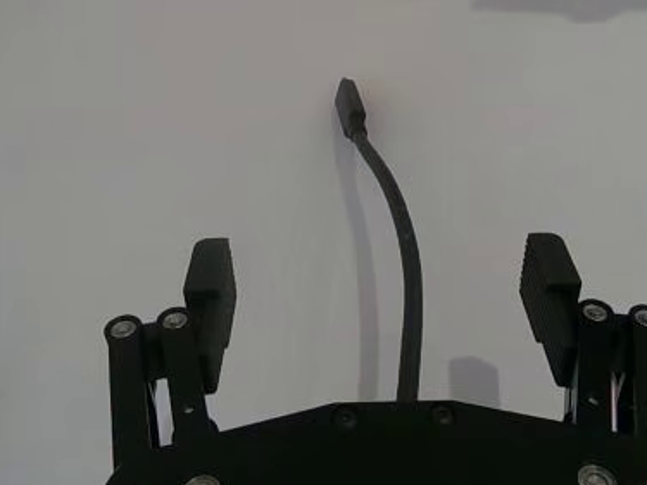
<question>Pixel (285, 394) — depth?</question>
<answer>225mm</answer>
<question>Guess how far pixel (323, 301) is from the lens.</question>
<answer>243mm</answer>
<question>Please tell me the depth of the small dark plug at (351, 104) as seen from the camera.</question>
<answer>284mm</answer>
